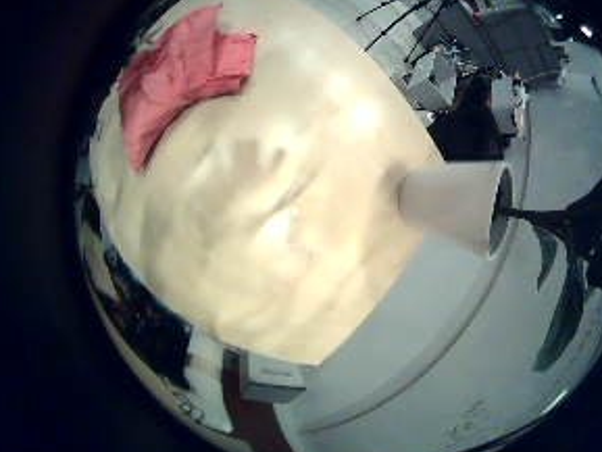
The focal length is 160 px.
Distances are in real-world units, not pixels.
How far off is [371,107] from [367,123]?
0.041 metres

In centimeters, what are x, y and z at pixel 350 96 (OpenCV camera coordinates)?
(8.1, -25.4, 23.2)

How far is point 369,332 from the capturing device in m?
0.798

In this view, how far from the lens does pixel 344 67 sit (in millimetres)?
209

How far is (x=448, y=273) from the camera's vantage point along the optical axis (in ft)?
1.720

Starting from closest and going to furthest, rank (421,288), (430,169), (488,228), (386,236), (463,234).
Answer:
(488,228)
(463,234)
(430,169)
(386,236)
(421,288)

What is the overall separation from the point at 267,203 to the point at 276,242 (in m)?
0.075

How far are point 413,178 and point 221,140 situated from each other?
15.08 inches

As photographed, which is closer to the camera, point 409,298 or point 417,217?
point 417,217

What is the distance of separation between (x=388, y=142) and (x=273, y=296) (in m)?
0.418

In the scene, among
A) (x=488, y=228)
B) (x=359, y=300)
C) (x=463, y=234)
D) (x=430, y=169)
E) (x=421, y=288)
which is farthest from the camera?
(x=421, y=288)

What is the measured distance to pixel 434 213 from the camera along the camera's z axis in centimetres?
20.4

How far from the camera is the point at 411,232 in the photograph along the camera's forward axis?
0.340m

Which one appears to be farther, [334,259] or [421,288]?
[421,288]

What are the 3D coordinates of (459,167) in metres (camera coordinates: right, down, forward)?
(0.269, -0.095, 0.164)

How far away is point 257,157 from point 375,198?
0.813 ft

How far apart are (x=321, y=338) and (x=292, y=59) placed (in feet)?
2.181

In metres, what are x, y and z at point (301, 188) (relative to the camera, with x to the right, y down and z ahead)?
(-0.002, -0.066, 0.281)

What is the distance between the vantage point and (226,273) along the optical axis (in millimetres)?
316

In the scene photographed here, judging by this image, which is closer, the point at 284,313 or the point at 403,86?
the point at 284,313

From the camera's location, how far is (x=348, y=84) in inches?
8.78

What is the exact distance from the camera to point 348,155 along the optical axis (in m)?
0.270

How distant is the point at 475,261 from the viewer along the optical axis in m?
0.416
